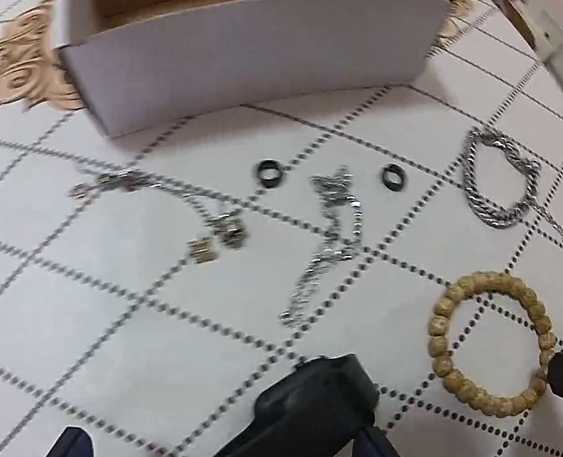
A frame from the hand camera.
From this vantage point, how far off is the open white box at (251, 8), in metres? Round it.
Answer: 0.15 metres.
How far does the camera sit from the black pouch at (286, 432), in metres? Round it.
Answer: 0.11 metres.
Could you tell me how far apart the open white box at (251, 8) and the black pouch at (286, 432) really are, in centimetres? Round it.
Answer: 16 centimetres.
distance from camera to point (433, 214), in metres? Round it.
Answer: 0.19 metres.
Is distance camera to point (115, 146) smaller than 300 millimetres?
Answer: Yes.
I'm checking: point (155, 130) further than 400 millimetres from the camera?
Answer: No.
